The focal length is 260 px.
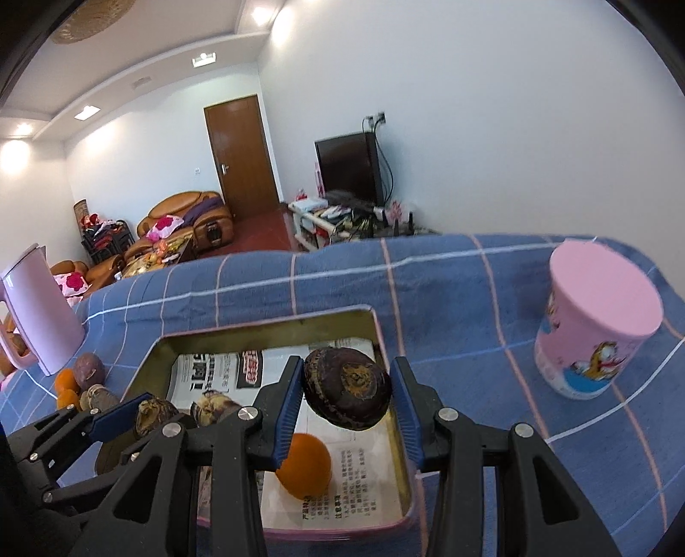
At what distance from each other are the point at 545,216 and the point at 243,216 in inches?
165.54

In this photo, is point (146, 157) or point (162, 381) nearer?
point (162, 381)

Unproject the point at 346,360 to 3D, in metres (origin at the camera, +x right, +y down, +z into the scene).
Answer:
(0.000, 0.029, 0.115)

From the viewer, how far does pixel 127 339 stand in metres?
0.268

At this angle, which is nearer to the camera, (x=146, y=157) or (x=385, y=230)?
(x=385, y=230)

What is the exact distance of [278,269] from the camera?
25.3 centimetres

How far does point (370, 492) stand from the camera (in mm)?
117

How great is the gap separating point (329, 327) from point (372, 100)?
1605 mm

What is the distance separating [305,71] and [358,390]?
275.3 cm

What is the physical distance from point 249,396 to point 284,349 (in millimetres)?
51

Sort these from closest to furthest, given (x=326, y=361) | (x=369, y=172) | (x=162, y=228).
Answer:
1. (x=326, y=361)
2. (x=369, y=172)
3. (x=162, y=228)

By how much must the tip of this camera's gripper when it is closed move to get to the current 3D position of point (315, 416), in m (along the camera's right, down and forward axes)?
(-0.022, 0.049, 0.042)

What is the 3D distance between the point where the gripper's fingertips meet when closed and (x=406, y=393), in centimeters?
4.2

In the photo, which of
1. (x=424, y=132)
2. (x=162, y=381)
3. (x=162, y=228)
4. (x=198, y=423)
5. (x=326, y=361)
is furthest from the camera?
(x=162, y=228)

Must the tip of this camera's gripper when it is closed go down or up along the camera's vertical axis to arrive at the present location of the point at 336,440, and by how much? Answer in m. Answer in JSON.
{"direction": "down", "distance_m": 0.058}

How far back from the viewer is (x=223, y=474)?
0.165ft

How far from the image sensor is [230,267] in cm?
26.9

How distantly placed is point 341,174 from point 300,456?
5.893ft

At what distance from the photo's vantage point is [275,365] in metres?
0.213

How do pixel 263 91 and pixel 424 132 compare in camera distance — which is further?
pixel 263 91

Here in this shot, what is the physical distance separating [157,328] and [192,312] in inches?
2.62

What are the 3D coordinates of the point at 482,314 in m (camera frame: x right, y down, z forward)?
(0.120, 0.017, 0.208)

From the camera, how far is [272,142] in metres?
3.603

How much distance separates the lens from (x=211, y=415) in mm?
144

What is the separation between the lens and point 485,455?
0.062 m

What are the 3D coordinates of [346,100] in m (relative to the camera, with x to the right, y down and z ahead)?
(0.003, -1.380, 1.490)

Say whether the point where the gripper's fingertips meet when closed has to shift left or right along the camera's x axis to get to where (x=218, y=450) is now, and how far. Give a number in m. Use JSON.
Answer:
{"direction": "left", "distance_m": 0.037}
